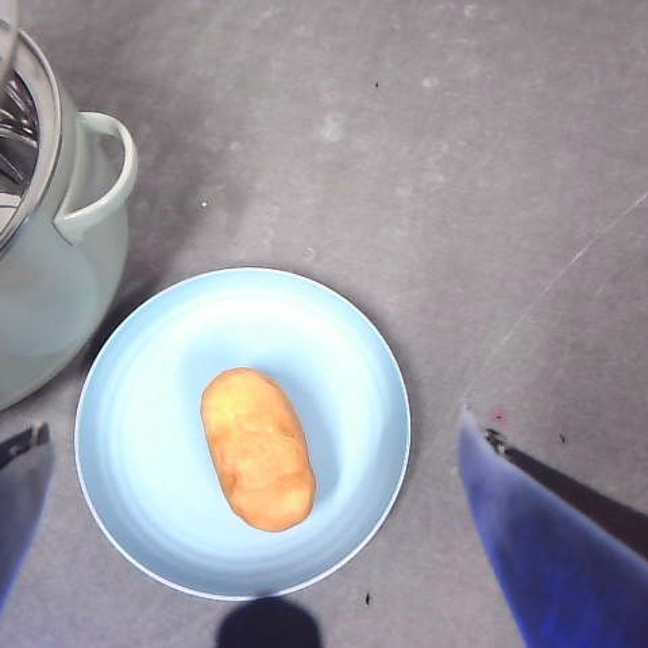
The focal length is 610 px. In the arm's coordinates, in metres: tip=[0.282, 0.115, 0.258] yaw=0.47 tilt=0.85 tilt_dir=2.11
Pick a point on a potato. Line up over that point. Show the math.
Potato: at (255, 439)
Where the gripper would land: (286, 557)
Error right in the image ≈ -0.014 m
Error up in the image ≈ 0.053 m
Image right, in the arm's axes = (cos(yaw), sin(yaw)) = (cos(0.47), sin(0.47)) = (0.892, 0.453)
Image up, in the arm's axes = (-sin(yaw), cos(yaw)) = (-0.453, 0.892)
Move = error right × image right + error up × image up = -0.014 × (0.892, 0.453) + 0.053 × (-0.453, 0.892) = (-0.036, 0.041) m
Goal = tip + move = (0.282, 0.115) + (-0.036, 0.041) = (0.246, 0.156) m
Distance to move = √((-0.036)² + 0.041²) = 0.055 m
Lined up to begin with (within 0.02 m)? 0.055 ≥ 0.02, so no
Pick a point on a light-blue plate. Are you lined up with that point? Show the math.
Light-blue plate: at (154, 496)
Where the gripper would land: (286, 557)
Error right in the image ≈ -0.079 m
Error up in the image ≈ 0.034 m
Image right, in the arm's axes = (cos(yaw), sin(yaw)) = (cos(0.47), sin(0.47)) = (0.892, 0.453)
Image up, in the arm's axes = (-sin(yaw), cos(yaw)) = (-0.453, 0.892)
Move = error right × image right + error up × image up = -0.079 × (0.892, 0.453) + 0.034 × (-0.453, 0.892) = (-0.086, -0.005) m
Goal = tip + move = (0.282, 0.115) + (-0.086, -0.005) = (0.196, 0.110) m
Distance to move = √((-0.086)² + (-0.005)²) = 0.086 m
Lined up (within 0.02 m)? 0.086 ≥ 0.02, so no
